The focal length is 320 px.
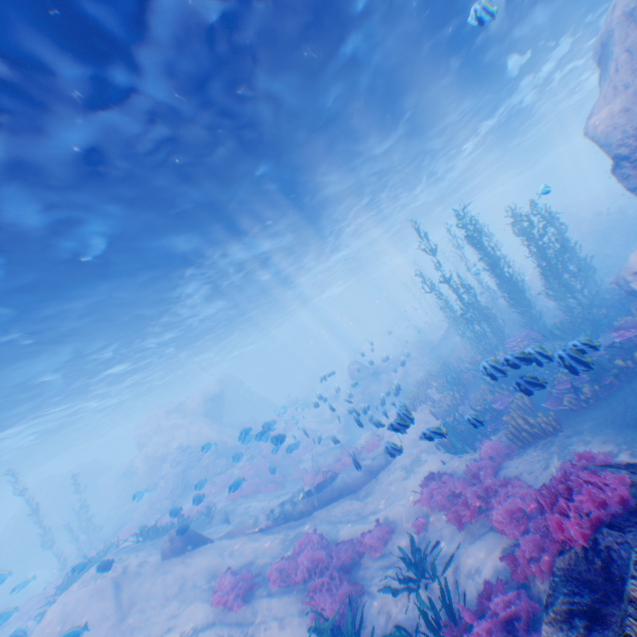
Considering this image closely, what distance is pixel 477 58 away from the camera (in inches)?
537

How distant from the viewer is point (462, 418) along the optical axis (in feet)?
42.7

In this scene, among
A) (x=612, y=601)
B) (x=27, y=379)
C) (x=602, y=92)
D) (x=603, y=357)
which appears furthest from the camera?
(x=27, y=379)

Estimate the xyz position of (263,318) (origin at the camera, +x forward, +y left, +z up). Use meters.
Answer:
(38.59, 6.69, 0.06)

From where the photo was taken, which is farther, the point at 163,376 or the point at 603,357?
the point at 163,376

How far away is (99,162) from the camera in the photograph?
809cm

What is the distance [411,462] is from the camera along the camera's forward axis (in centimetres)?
1295

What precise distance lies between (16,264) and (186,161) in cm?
594

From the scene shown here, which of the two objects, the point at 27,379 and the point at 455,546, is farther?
the point at 27,379

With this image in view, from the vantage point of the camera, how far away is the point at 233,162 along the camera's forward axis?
1091 centimetres

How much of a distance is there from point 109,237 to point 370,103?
10724 mm

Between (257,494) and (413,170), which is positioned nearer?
(257,494)

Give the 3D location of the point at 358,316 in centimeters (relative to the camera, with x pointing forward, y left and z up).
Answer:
(7331, -928, 57)

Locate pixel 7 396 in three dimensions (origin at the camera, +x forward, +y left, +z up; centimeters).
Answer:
(1758, 1717, -431)

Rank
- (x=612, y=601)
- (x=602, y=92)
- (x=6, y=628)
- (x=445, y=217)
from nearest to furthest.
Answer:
(x=612, y=601), (x=602, y=92), (x=6, y=628), (x=445, y=217)

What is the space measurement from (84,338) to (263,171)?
12.8 meters

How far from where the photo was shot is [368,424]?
93.3ft

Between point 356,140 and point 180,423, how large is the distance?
27.7m

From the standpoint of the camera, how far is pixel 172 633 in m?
9.20

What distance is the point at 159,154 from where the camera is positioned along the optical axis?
351 inches

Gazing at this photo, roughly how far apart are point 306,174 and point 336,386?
13.9 m

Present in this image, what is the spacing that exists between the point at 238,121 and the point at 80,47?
13.8 ft

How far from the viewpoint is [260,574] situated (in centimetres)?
1023
